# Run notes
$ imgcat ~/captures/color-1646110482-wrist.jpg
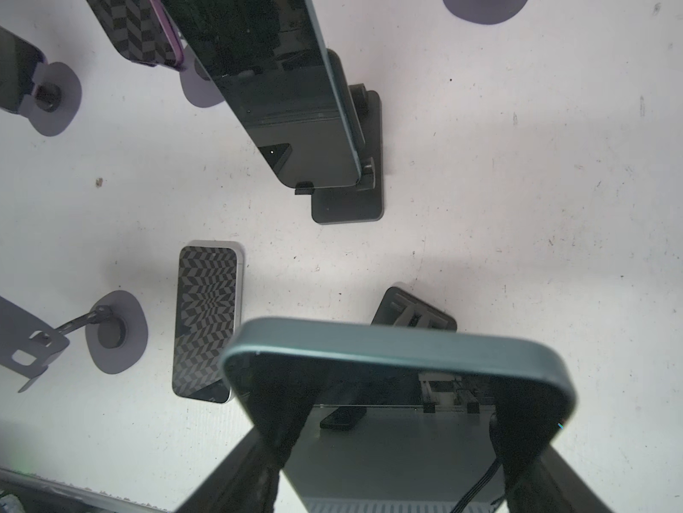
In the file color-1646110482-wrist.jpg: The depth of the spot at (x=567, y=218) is 21.9 cm.
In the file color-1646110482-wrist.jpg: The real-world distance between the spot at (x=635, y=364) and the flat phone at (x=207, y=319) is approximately 39.1 cm.
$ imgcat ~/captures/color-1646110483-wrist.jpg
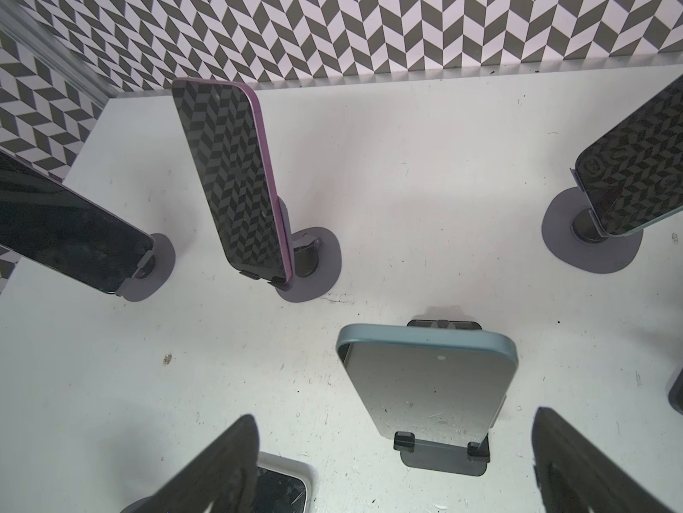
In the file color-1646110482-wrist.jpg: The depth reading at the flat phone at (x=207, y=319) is 31.7 cm.
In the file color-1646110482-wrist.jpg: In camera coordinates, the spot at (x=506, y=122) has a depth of 24.5 cm.
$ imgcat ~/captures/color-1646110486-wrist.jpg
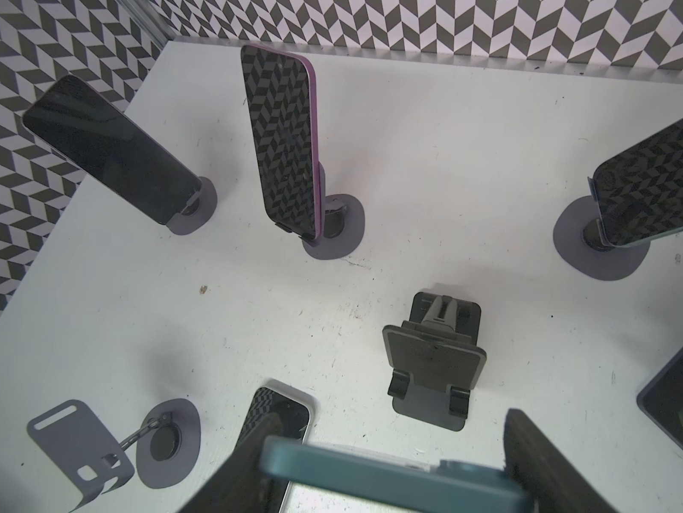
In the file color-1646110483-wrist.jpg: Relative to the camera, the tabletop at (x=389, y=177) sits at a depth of 33.9 cm.
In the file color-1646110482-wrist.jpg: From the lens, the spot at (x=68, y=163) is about 41.6 cm away.
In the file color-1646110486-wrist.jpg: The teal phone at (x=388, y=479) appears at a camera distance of 6.3 cm.
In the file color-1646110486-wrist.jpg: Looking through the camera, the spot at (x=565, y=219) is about 26.8 cm away.
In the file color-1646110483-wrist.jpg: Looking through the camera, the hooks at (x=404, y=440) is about 20.1 cm away.
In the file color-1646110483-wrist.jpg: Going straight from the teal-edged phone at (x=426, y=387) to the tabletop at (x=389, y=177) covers 25.9 cm.
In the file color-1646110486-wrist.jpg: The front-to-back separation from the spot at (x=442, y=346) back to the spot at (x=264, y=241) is 22.3 cm.
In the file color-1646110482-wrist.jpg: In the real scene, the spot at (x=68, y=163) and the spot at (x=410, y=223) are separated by 43.5 cm, point to point.
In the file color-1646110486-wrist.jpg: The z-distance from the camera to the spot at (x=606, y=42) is 29.6 cm.
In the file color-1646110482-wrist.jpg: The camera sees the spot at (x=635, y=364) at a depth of 19.1 cm.
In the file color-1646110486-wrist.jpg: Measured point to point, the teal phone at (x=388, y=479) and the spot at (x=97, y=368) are 47.8 cm apart.
